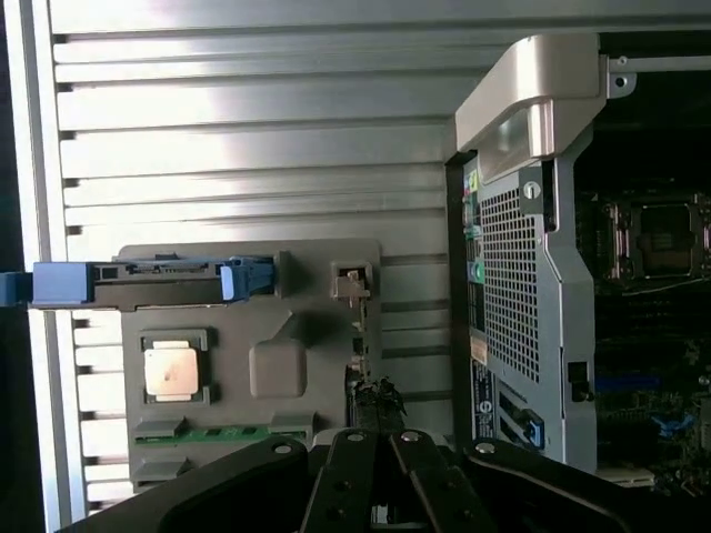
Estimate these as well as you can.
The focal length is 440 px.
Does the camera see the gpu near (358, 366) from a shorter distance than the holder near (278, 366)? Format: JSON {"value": false}
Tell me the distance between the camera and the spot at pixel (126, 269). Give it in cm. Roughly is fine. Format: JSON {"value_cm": 22}
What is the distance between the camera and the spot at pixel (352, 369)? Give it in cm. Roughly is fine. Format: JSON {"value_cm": 31}
